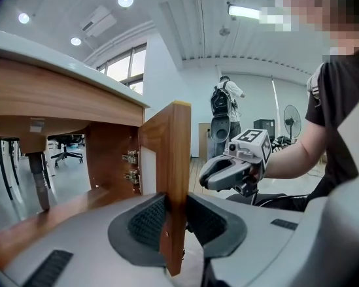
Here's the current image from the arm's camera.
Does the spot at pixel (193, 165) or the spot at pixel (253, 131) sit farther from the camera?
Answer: The spot at pixel (193, 165)
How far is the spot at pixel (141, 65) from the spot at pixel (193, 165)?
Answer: 410cm
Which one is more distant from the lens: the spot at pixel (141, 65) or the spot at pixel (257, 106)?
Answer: The spot at pixel (141, 65)
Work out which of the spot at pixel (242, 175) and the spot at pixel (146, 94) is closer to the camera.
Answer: The spot at pixel (242, 175)
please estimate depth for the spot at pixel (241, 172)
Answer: 18cm
